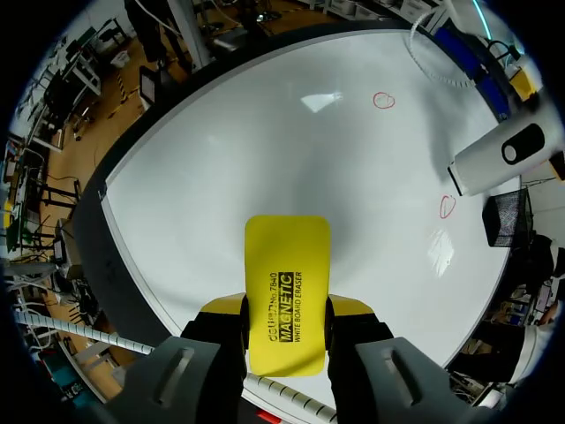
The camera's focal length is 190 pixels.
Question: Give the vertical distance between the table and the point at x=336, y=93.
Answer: It's 0.000 meters up.

